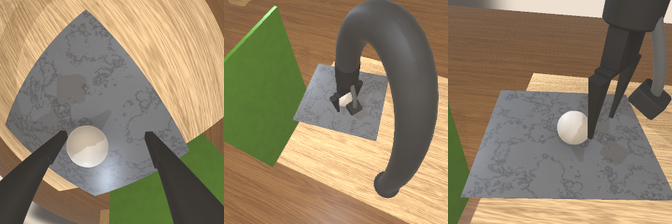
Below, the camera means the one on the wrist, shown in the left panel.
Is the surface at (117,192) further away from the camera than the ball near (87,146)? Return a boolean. true
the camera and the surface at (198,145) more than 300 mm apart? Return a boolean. true
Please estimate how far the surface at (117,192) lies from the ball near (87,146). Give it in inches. ~25.1 in
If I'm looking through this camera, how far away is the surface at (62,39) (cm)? ~15.8 cm
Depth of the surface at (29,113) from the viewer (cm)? ~21.8 cm
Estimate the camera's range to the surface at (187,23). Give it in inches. ~5.2 in
